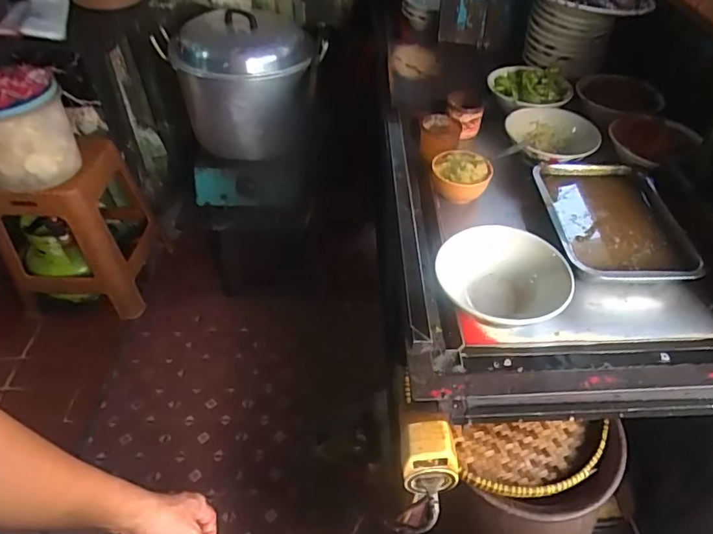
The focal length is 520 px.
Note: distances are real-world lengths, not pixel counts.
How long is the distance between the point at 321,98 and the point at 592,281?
899 millimetres

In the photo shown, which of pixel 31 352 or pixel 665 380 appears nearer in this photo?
pixel 665 380

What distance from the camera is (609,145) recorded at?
78.2 cm

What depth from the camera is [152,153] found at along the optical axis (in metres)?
1.940

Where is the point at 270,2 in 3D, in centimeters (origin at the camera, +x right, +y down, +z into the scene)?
(-24.5, -77.0, 152.2)

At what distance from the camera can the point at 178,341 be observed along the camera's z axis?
162.4 cm

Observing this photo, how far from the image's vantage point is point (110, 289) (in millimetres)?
1628

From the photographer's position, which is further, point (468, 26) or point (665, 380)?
point (468, 26)

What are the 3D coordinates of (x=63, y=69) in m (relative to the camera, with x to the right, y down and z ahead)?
(-0.792, -0.538, 1.470)

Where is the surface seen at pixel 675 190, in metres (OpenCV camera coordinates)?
(0.467, -0.112, 0.719)

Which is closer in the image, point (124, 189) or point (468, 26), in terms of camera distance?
point (468, 26)

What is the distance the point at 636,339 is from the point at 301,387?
1.053 meters

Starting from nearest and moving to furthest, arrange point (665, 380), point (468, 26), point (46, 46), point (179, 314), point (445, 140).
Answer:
point (665, 380) < point (445, 140) < point (468, 26) < point (46, 46) < point (179, 314)

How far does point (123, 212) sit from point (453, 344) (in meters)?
1.505

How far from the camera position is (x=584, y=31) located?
0.871 meters

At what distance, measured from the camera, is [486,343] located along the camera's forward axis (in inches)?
23.43

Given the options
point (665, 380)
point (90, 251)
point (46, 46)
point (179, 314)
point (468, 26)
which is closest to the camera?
point (665, 380)

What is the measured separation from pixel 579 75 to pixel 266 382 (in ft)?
3.691

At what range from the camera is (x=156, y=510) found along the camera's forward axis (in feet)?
1.837

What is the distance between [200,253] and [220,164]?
52.2 centimetres

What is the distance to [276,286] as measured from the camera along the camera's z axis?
67.58 inches

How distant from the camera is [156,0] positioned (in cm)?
145.1

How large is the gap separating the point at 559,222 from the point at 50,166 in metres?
1.228
